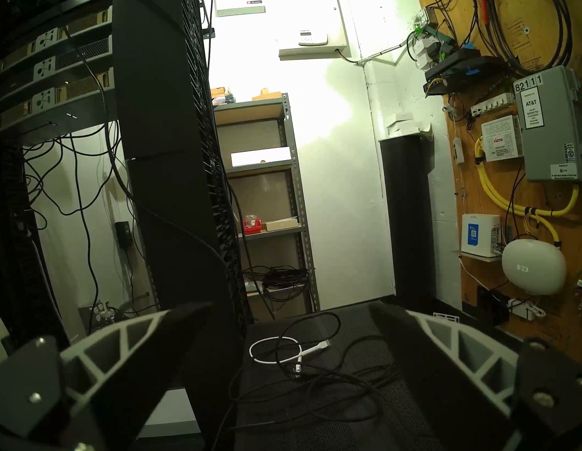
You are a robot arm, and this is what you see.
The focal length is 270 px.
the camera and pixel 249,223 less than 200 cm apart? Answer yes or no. yes
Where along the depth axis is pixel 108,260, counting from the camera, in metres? about 1.385 m
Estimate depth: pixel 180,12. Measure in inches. about 17.0 in
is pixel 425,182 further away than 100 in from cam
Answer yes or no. no
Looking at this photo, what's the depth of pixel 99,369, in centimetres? about 5.9 cm
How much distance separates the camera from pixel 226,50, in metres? about 1.664 m
